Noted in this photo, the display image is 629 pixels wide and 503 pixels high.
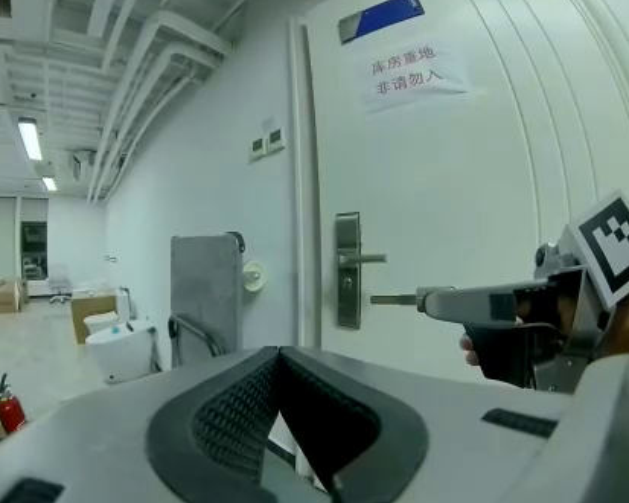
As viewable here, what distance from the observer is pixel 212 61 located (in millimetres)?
1079

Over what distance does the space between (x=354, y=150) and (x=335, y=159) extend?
6.3cm

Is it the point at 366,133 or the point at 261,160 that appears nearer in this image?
the point at 366,133

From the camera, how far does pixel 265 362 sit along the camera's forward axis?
0.304 feet

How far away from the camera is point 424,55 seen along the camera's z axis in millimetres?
494

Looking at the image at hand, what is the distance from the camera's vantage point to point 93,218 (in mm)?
3360

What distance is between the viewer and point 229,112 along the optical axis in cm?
104.7

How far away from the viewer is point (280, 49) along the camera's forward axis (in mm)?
817

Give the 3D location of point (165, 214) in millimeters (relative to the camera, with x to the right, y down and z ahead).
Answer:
(-1166, -287, 1551)

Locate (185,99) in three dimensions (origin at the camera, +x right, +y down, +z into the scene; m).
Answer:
(-0.971, -1.186, 1.383)

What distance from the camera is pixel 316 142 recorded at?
28.71 inches

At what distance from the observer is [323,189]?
70.1 centimetres

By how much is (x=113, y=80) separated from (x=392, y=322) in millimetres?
2697

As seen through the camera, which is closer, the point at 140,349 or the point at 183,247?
the point at 183,247

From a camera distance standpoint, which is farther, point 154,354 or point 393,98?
point 154,354

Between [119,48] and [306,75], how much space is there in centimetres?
158.3

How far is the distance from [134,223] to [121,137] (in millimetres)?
977
